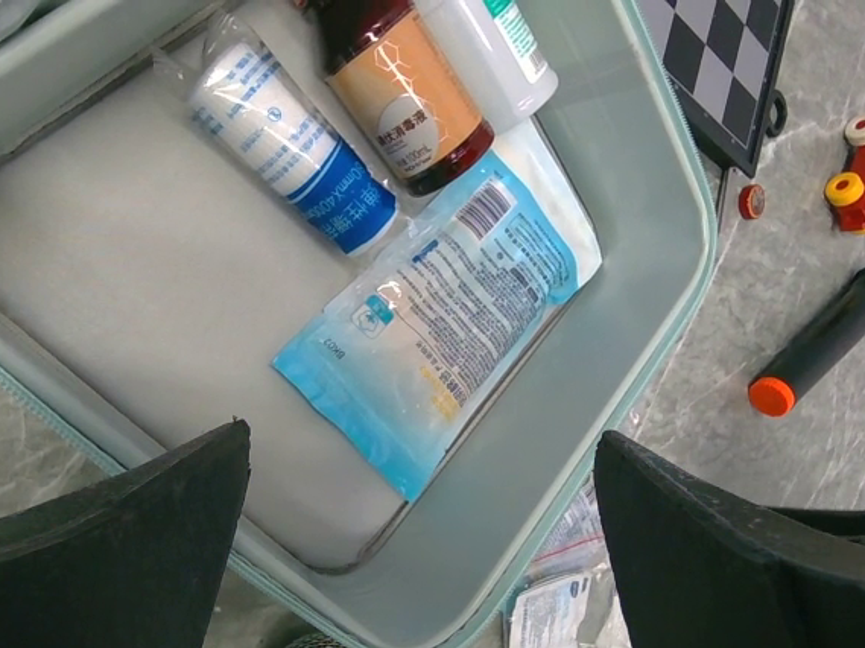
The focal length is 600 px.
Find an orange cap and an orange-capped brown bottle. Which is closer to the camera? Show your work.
Orange cap: pixel (771, 396), depth: about 46.6 cm
Orange-capped brown bottle: pixel (386, 67), depth: about 22.1 cm
Depths: 22.1 < 46.6
Closer to the camera: orange-capped brown bottle
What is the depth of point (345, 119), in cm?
25.3
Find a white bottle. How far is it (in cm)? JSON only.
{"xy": [484, 37], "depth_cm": 24.2}
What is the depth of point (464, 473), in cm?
28.1
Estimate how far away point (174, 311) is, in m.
0.222
